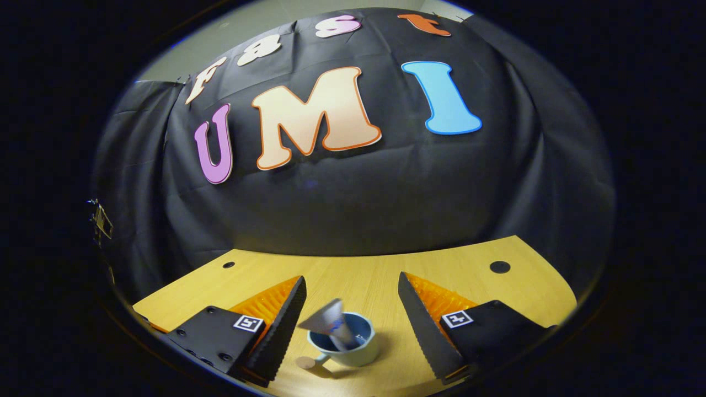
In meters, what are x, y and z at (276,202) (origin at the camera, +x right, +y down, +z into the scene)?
(-0.240, -0.002, 0.520)

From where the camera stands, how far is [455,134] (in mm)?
399

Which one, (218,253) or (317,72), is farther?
(218,253)

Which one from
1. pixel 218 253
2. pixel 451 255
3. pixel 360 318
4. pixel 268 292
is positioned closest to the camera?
pixel 268 292

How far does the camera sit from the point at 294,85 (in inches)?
16.66

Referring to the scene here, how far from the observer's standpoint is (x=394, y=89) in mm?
402

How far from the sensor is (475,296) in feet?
0.736

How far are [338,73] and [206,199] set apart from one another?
67.5cm

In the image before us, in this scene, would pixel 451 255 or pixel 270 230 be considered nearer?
pixel 451 255

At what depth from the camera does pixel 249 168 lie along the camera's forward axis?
0.503 meters

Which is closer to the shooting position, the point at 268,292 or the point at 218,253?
the point at 268,292

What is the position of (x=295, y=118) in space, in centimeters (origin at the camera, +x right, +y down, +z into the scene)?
(-17.1, -28.3, 45.0)

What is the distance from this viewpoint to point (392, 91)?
0.404 m

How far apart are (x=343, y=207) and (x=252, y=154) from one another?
1.178 ft

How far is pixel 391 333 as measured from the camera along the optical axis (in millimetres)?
201

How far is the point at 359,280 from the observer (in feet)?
1.211

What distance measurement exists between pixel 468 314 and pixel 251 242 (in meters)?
0.684

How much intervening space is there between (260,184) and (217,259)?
15.83 inches

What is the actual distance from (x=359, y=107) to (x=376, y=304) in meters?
0.535

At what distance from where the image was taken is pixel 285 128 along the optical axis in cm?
45.9

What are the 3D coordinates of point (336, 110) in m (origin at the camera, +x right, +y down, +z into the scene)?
(-0.047, -0.297, 0.433)

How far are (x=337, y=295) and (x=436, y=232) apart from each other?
0.337 m

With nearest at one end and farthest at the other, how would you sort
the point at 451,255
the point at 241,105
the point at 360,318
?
the point at 360,318 < the point at 451,255 < the point at 241,105
